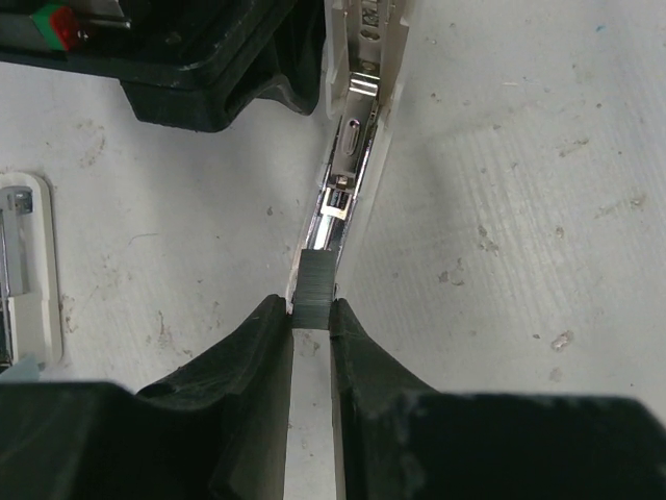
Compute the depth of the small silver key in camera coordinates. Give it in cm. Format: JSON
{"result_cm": null}

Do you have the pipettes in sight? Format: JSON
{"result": false}

Estimate how far from the lens the open white stapler is. Give it in cm. Format: JSON
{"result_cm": 17.5}

